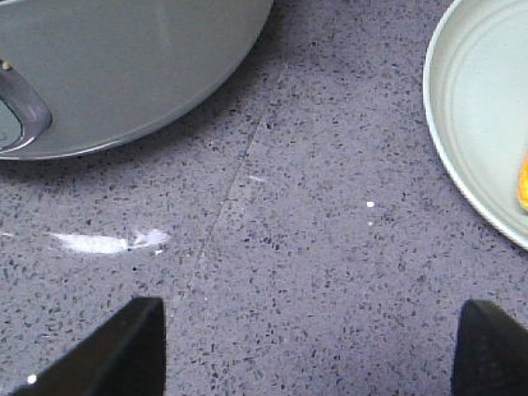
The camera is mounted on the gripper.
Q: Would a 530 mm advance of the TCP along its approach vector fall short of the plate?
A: No.
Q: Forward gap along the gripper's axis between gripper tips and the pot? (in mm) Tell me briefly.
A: It's 143 mm.
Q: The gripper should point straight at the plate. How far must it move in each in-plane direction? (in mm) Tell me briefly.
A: About 108 mm to the right and 17 mm up.
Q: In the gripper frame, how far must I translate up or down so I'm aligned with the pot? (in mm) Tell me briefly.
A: Target offset 32 mm up.
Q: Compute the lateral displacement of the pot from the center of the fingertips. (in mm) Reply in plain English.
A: 100 mm to the left to line up with the pot.
